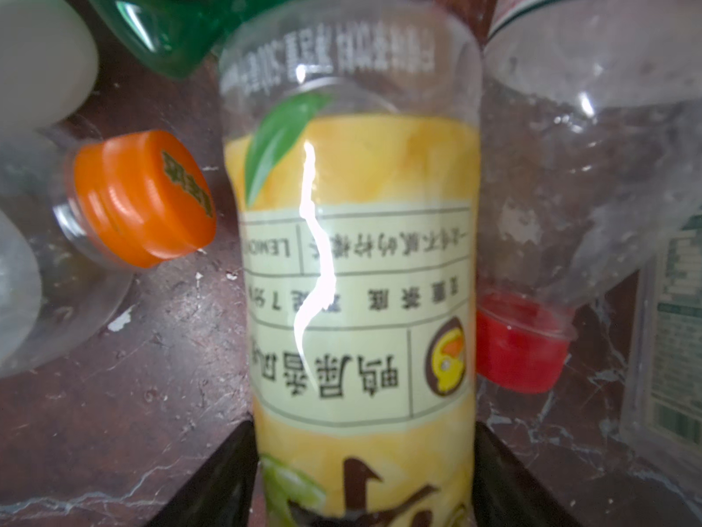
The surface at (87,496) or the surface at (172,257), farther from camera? surface at (87,496)
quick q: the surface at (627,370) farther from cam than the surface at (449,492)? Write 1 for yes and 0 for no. 1
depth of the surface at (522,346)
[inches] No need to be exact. 3
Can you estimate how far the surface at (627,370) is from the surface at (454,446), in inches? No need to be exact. 4
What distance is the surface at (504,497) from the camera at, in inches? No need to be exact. 3
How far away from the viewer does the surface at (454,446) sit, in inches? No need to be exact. 3
